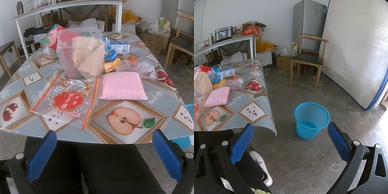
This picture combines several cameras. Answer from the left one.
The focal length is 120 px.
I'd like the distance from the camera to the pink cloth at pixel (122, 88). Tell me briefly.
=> I'd say 27.0 centimeters.
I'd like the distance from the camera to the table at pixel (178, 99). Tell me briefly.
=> I'd say 26.4 centimeters.
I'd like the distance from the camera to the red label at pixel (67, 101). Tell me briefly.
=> I'd say 28.5 centimeters.
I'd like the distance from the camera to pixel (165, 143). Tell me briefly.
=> I'd say 7.8 centimeters.
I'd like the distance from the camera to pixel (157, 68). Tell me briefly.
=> I'd say 37.2 centimeters.
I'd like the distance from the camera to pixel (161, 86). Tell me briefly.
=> I'd say 29.9 centimeters.
